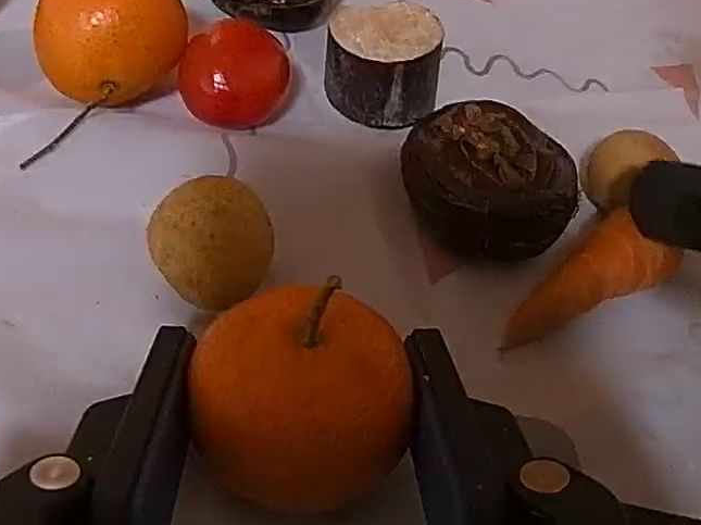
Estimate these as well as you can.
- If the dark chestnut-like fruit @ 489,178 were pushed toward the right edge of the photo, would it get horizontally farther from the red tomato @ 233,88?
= yes
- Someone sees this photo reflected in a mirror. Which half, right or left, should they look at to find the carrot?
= left
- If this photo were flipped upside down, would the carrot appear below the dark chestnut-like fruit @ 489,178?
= no
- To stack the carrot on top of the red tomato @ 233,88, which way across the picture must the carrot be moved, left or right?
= left
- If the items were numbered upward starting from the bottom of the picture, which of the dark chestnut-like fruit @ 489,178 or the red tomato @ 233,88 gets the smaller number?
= the dark chestnut-like fruit
